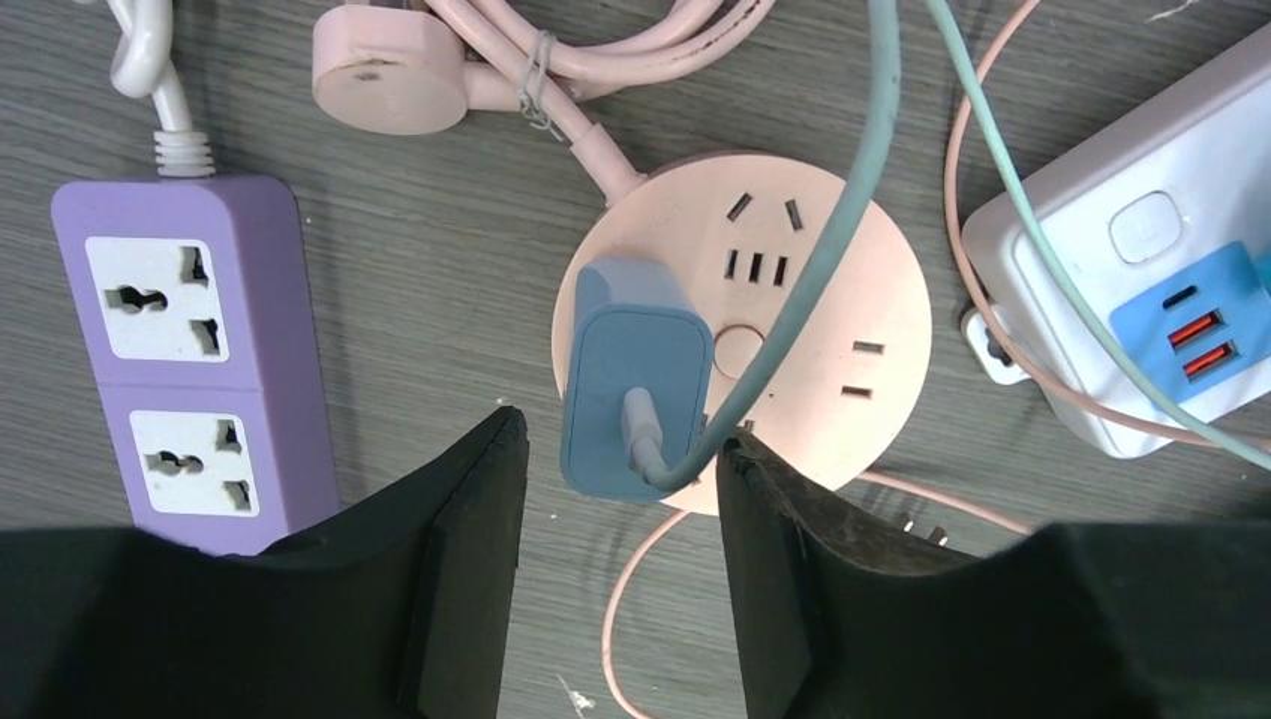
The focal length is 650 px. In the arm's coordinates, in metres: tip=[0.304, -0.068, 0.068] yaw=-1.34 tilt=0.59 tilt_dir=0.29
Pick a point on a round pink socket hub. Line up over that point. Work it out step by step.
Round pink socket hub: pixel (817, 360)
Where the gripper would land: (621, 441)
Error right in the picture ~ 0.050 m
Error up in the picture ~ 0.012 m
Picture right, in the arm's axes = (cos(yaw), sin(yaw)) = (cos(-1.34), sin(-1.34)) = (0.229, -0.973)
Picture up, in the arm's axes = (-sin(yaw), cos(yaw)) = (0.973, 0.229)
Move = error right * picture right + error up * picture up = 0.050 * (0.229, -0.973) + 0.012 * (0.973, 0.229) = (0.023, -0.046) m
Target = tip + move = (0.304, -0.068) + (0.023, -0.046) = (0.327, -0.114) m
Length of the move = sqrt(0.023**2 + (-0.046)**2) = 0.051 m
Lined up before moving (within 0.02 m)? 0.051 >= 0.02, so no
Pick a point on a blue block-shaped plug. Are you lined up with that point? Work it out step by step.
Blue block-shaped plug: pixel (634, 375)
Where the gripper would land: (621, 441)
Error right in the picture ~ 0.003 m
Error up in the picture ~ 0.022 m
Picture right, in the arm's axes = (cos(yaw), sin(yaw)) = (cos(-1.34), sin(-1.34)) = (0.229, -0.973)
Picture up, in the arm's axes = (-sin(yaw), cos(yaw)) = (0.973, 0.229)
Move = error right * picture right + error up * picture up = 0.003 * (0.229, -0.973) + 0.022 * (0.973, 0.229) = (0.022, 0.002) m
Target = tip + move = (0.304, -0.068) + (0.022, 0.002) = (0.326, -0.066) m
Length of the move = sqrt(0.022**2 + 0.002**2) = 0.022 m
Lined up (within 0.02 m)? 0.022 >= 0.02, so no
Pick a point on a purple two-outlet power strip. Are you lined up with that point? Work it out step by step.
Purple two-outlet power strip: pixel (182, 375)
Where the gripper would land: (621, 441)
Error right in the picture ~ -0.125 m
Error up in the picture ~ 0.005 m
Picture right, in the arm's axes = (cos(yaw), sin(yaw)) = (cos(-1.34), sin(-1.34)) = (0.229, -0.973)
Picture up, in the arm's axes = (-sin(yaw), cos(yaw)) = (0.973, 0.229)
Move = error right * picture right + error up * picture up = -0.125 * (0.229, -0.973) + 0.005 * (0.973, 0.229) = (-0.024, 0.123) m
Target = tip + move = (0.304, -0.068) + (-0.024, 0.123) = (0.280, 0.055) m
Length of the move = sqrt((-0.024)**2 + 0.123**2) = 0.125 m
Lined up (within 0.02 m)? 0.125 >= 0.02, so no
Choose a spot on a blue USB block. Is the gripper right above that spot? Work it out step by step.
Blue USB block: pixel (1192, 307)
Where the gripper would land: (621, 441)
Error right in the picture ~ 0.142 m
Error up in the picture ~ 0.027 m
Picture right, in the arm's axes = (cos(yaw), sin(yaw)) = (cos(-1.34), sin(-1.34)) = (0.229, -0.973)
Picture up, in the arm's axes = (-sin(yaw), cos(yaw)) = (0.973, 0.229)
Move = error right * picture right + error up * picture up = 0.142 * (0.229, -0.973) + 0.027 * (0.973, 0.229) = (0.059, -0.132) m
Target = tip + move = (0.304, -0.068) + (0.059, -0.132) = (0.363, -0.200) m
Length of the move = sqrt(0.059**2 + (-0.132)**2) = 0.145 m
Lined up (within 0.02 m)? 0.145 >= 0.02, so no
